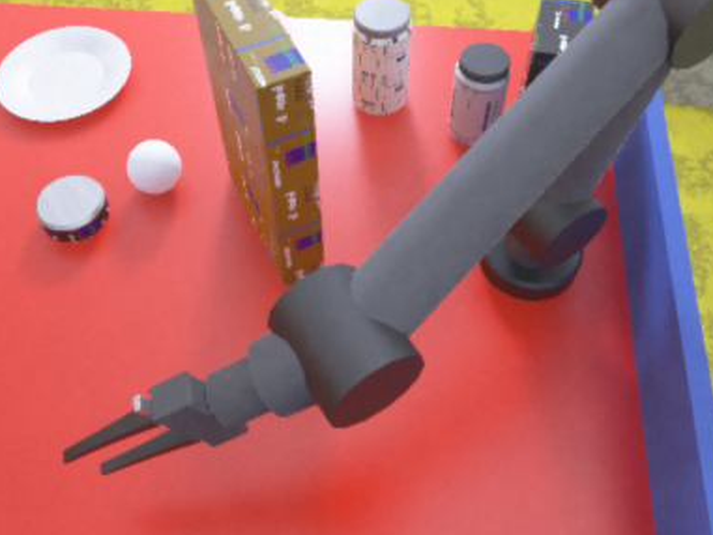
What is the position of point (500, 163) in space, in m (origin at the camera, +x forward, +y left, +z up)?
(0.604, -0.112, 0.081)

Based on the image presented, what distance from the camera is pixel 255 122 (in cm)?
69.6

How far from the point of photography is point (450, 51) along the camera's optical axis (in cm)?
112.2

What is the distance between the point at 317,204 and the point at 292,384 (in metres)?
0.258

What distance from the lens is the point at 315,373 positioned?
58.2 centimetres

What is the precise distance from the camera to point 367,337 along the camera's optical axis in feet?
1.889

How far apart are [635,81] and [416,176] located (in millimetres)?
401

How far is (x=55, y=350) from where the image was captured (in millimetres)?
864

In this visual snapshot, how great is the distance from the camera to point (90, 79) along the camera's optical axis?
109.0 centimetres

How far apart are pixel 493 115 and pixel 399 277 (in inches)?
17.76

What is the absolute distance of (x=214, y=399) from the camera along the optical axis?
627mm

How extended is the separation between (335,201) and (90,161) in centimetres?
33.5

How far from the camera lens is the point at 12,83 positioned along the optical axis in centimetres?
107.7

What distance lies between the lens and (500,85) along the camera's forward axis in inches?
36.74

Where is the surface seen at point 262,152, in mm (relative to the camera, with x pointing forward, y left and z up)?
(718, 88, 108)

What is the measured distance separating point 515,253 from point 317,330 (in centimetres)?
36.2

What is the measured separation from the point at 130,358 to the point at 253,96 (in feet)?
1.176

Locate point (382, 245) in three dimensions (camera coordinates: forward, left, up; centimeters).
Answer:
(61.7, -2.1, 1.7)
